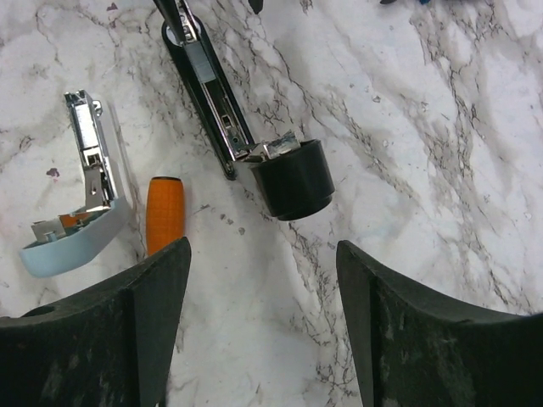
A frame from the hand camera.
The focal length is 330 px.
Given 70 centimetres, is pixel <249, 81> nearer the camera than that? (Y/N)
Y
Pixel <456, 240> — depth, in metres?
0.282 metres
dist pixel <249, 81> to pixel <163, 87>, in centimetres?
7.3 centimetres
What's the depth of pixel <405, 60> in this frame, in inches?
12.0 inches
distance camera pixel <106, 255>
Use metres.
0.254 metres
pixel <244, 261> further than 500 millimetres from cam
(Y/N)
N
